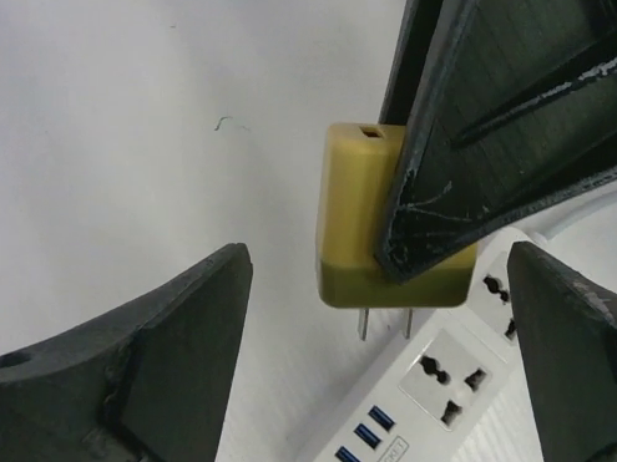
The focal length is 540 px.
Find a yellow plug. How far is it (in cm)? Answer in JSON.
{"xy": [360, 157], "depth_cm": 12.3}
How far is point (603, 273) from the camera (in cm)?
30.6
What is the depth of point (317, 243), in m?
0.139
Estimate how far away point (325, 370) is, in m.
0.265
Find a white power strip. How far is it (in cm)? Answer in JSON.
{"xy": [387, 440], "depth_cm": 23.5}
